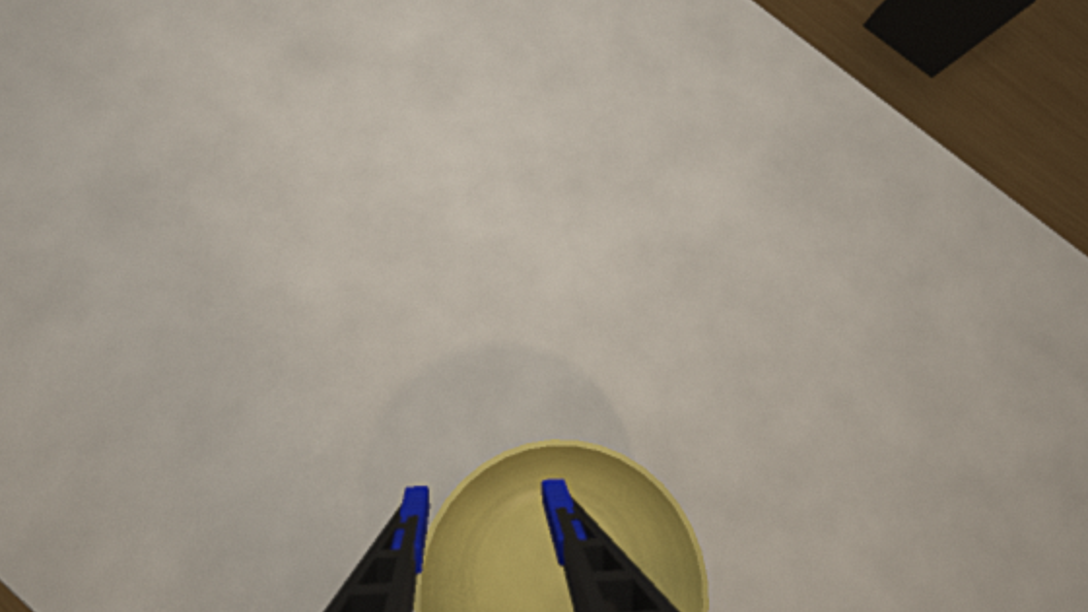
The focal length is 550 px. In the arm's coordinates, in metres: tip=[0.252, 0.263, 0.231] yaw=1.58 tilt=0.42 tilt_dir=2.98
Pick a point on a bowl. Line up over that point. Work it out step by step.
Bowl: at (513, 576)
Spot straight below the gripper: (461, 472)
Offset right in the image ≈ 0.025 m
Offset up in the image ≈ -0.055 m
Image right, in the arm's axes = (cos(yaw), sin(yaw)) = (cos(1.58), sin(1.58)) = (-0.009, 1.000)
Image up, in the arm's axes = (-sin(yaw), cos(yaw)) = (-1.000, -0.009)
Move = offset right · image right + offset up · image up = 0.025 · (-0.009, 1.000) + (-0.055) · (-1.000, -0.009) = (0.055, 0.025) m
Goal = tip + move = (0.252, 0.263) + (0.055, 0.025) = (0.307, 0.288) m
Length of the move = √(0.055² + 0.025²) = 0.060 m
Already lined up (within 0.02 m)? 0.060 ≥ 0.02, so no
